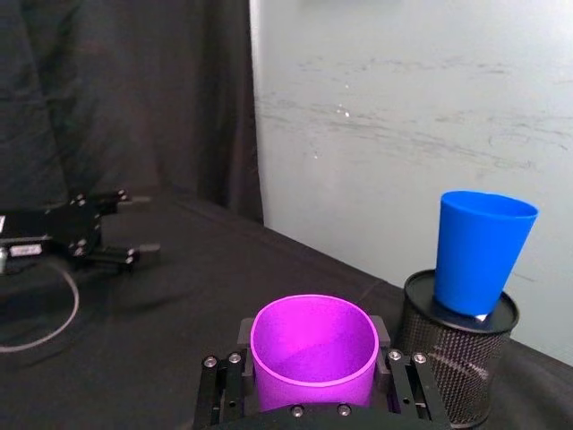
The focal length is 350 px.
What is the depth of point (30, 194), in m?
0.676
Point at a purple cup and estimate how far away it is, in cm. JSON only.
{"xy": [313, 340], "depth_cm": 16.9}
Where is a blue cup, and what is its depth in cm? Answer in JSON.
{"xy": [484, 227], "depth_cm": 23.1}
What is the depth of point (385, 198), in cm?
77.1
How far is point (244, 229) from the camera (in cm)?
62.7
